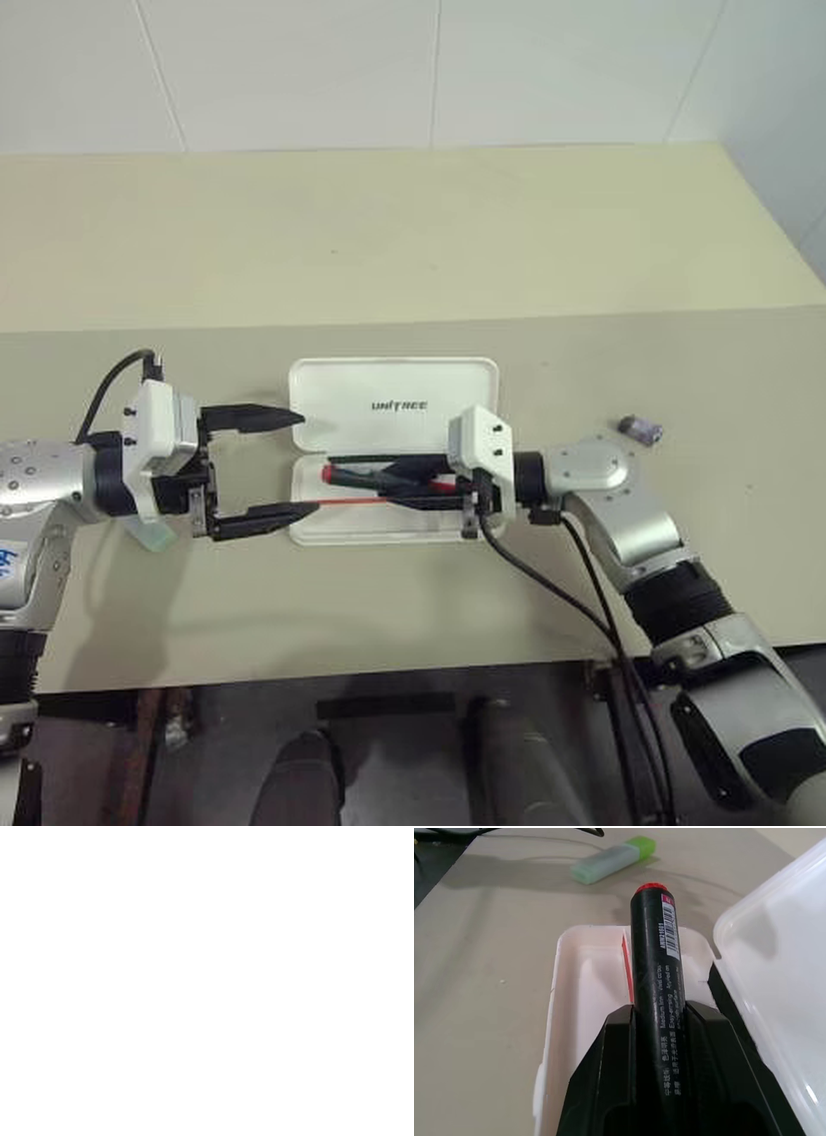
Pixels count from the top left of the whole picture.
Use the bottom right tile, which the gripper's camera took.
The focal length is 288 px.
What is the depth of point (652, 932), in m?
0.099
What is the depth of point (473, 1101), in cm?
11.4
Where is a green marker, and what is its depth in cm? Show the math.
Location: (612, 859)
Opposite edges: (609, 847), (618, 871)
Span in the image = √((618 − 609)² + (871 − 847)²) = 26 px
Physical span ≈ 2.4 cm
Depth = focal length × physical span / span in the image = 288 × 2.4 / 26 = 26.6 cm
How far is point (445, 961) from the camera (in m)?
0.169
